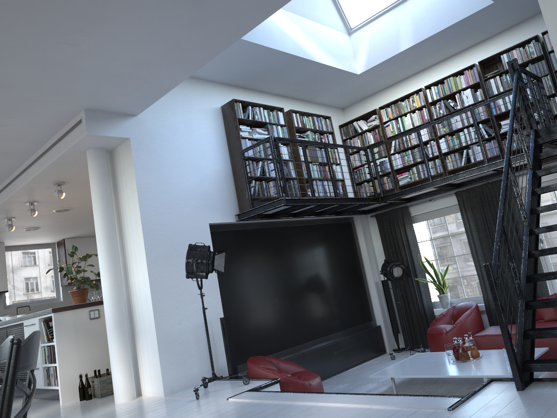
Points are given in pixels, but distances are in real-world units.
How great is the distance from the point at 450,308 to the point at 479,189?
1.90m

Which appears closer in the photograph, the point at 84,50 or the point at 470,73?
the point at 84,50

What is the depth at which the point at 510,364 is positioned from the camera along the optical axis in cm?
317

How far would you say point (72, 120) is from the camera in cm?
576

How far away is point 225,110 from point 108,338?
11.2 ft

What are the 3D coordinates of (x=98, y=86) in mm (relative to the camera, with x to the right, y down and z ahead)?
(-1891, -1084, 5054)

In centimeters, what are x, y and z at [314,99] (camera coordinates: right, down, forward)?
(64, -160, 854)

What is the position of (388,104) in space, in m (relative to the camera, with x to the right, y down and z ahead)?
(1.91, -1.48, 8.34)

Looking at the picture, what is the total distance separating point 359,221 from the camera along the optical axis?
344 inches

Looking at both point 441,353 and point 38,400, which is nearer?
point 441,353

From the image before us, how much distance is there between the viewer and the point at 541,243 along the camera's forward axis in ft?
22.7

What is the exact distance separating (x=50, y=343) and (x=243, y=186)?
3284 mm

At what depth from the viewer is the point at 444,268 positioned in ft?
26.3

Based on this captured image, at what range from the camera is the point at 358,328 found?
8066 mm

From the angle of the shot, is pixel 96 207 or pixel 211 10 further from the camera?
pixel 96 207

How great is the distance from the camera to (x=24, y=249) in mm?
11580

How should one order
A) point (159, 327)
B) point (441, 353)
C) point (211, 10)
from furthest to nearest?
1. point (441, 353)
2. point (159, 327)
3. point (211, 10)

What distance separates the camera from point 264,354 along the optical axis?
6.54 metres

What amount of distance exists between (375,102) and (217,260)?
16.3 feet

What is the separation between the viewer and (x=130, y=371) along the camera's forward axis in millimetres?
5511

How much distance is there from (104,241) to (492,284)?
430 cm

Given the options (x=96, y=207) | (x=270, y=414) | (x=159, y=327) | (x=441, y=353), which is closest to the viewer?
(x=270, y=414)

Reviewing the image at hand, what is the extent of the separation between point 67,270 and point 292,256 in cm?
333
